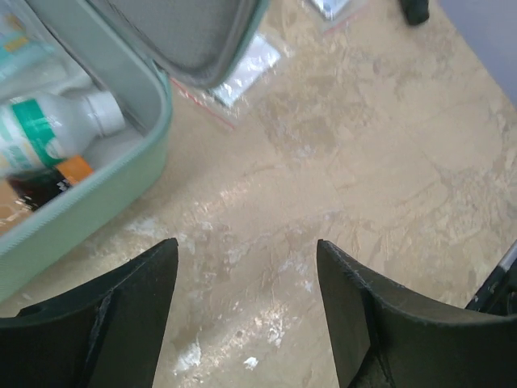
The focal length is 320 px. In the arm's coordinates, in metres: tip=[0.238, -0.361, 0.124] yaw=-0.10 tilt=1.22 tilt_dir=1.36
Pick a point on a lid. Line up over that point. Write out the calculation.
Lid: pixel (196, 40)
Spot straight below the gripper: (207, 274)
Error right in the picture ≈ -0.034 m
Error up in the picture ≈ 0.097 m
Picture right, in the arm's axes = (cos(yaw), sin(yaw)) = (cos(-0.10), sin(-0.10)) = (0.995, -0.100)
Picture up, in the arm's axes = (-sin(yaw), cos(yaw)) = (0.100, 0.995)
Move = error right × picture right + error up × picture up = -0.034 × (0.995, -0.100) + 0.097 × (0.100, 0.995) = (-0.024, 0.100) m
New position = tip + move = (0.238, -0.361) + (-0.024, 0.100) = (0.214, -0.261) m
Length of the move = √((-0.024)² + 0.100²) = 0.103 m
Lined up before the move (within 0.02 m)? 0.103 ≥ 0.02, so no
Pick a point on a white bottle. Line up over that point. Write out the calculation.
White bottle: pixel (47, 128)
Spot straight below the gripper: (207, 274)
Error right in the picture ≈ -0.113 m
Error up in the picture ≈ 0.077 m
Picture right, in the arm's axes = (cos(yaw), sin(yaw)) = (cos(-0.10), sin(-0.10)) = (0.995, -0.100)
Picture up, in the arm's axes = (-sin(yaw), cos(yaw)) = (0.100, 0.995)
Move = error right × picture right + error up × picture up = -0.113 × (0.995, -0.100) + 0.077 × (0.100, 0.995) = (-0.105, 0.088) m
New position = tip + move = (0.238, -0.361) + (-0.105, 0.088) = (0.133, -0.273) m
Length of the move = √((-0.105)² + 0.088²) = 0.137 m
Lined up before the move (within 0.02 m)? 0.137 ≥ 0.02, so no
